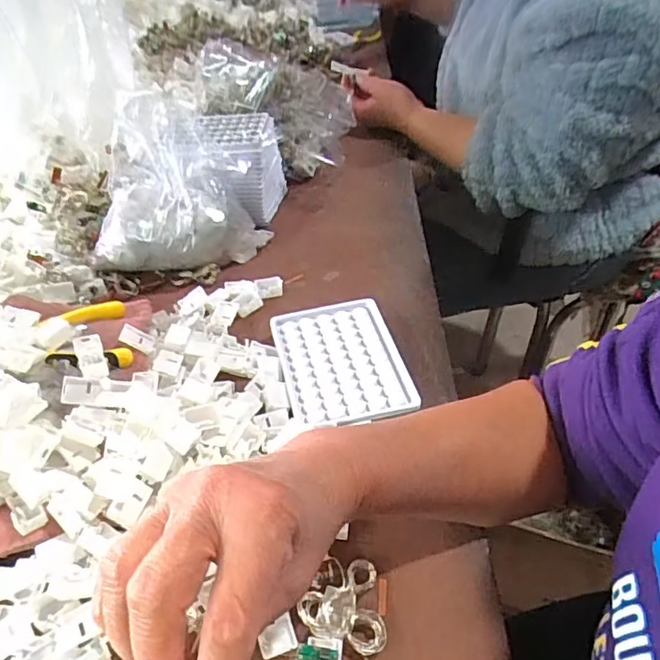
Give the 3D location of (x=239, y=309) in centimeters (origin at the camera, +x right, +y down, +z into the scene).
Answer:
(-8.6, -1.8, 53.8)

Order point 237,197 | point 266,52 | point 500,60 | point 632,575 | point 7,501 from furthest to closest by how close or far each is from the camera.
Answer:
point 266,52
point 500,60
point 237,197
point 7,501
point 632,575

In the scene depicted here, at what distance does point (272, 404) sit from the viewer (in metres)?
0.428

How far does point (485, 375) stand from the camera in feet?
4.940

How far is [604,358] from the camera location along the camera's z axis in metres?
0.337

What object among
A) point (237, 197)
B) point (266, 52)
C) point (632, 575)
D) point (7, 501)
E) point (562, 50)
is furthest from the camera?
point (266, 52)

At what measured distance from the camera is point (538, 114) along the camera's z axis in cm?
70.3

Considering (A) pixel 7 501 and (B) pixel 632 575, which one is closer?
(B) pixel 632 575

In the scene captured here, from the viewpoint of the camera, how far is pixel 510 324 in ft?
5.060

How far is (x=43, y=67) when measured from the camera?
667mm

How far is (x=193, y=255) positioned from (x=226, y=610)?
0.431 metres

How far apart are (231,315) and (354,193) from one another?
0.272m

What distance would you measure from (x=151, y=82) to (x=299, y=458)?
2.655ft

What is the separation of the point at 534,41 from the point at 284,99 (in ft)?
1.003

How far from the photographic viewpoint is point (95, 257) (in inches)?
22.99

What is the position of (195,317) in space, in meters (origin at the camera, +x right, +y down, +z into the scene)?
(-0.126, -0.010, 0.526)

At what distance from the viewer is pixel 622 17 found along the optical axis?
656 mm

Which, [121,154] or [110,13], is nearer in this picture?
[121,154]

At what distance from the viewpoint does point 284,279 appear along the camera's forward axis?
572 millimetres

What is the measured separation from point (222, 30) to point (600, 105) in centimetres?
64.3

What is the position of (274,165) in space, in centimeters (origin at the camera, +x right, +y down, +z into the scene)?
(-6.3, -18.4, 65.0)

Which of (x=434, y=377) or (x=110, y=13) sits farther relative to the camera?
(x=110, y=13)

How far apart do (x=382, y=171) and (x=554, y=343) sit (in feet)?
1.776
